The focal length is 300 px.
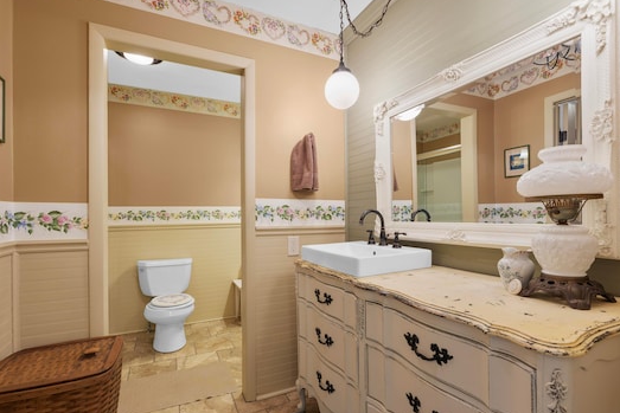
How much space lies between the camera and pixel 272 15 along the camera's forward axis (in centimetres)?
209

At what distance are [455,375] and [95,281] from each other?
177cm

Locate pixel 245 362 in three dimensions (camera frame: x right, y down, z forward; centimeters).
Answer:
(-42, 103, 196)

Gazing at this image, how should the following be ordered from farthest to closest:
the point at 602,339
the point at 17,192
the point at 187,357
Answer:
the point at 187,357 > the point at 17,192 > the point at 602,339

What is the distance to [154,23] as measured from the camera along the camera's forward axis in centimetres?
183

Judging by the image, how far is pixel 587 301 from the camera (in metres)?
0.77

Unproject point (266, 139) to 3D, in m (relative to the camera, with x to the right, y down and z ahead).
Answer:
(-0.29, -0.45, 2.06)

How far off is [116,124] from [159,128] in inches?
14.8

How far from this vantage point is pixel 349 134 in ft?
7.48

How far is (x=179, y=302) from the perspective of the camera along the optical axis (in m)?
2.66

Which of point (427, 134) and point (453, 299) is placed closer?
point (453, 299)

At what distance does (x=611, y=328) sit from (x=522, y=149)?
2.34 ft

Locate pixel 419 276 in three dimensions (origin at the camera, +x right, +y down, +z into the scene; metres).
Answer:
(0.48, 0.31, 1.28)

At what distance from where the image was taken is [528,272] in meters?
0.95

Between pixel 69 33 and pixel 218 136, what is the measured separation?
1.90 m

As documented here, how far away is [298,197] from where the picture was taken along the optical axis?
7.02ft

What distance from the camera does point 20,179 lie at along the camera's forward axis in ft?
5.12

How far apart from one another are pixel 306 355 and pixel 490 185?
4.34 ft

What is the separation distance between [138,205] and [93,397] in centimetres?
223

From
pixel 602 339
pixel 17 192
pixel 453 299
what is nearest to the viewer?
pixel 602 339

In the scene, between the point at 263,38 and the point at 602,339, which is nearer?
the point at 602,339

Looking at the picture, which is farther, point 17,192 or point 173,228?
point 173,228

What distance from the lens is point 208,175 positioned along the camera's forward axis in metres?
3.47
